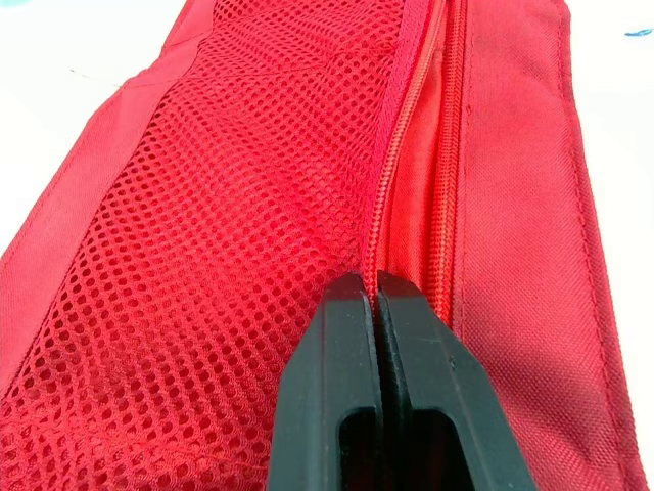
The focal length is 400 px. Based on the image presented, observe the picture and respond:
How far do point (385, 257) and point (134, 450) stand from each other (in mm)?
75

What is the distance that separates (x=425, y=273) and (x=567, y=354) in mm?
34

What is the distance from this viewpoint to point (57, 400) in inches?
4.12

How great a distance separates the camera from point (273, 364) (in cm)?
9.7

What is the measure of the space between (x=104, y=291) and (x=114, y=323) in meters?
0.012

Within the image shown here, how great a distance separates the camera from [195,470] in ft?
0.288

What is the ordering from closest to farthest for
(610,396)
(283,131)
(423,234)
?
(610,396)
(423,234)
(283,131)

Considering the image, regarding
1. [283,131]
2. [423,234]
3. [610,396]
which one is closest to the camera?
[610,396]

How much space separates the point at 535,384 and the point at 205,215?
100 millimetres

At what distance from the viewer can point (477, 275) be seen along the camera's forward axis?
9.4 centimetres

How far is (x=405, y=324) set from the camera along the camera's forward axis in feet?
0.227

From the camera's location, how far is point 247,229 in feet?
0.388

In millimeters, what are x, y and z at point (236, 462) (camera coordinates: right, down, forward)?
(-20, 47, 86)

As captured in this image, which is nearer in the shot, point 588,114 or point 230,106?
point 588,114

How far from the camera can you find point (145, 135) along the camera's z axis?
0.485 feet

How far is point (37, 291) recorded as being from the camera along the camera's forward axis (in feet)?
0.406

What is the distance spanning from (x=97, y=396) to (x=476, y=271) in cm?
10.0

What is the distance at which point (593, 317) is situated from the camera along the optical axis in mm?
86

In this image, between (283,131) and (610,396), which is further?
(283,131)

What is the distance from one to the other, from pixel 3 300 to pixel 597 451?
0.163 meters

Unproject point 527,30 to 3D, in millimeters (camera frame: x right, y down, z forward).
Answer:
(66, -72, 133)

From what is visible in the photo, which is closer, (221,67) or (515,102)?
(515,102)

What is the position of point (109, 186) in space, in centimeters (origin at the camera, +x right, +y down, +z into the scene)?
(-7.6, -2.0, 13.8)
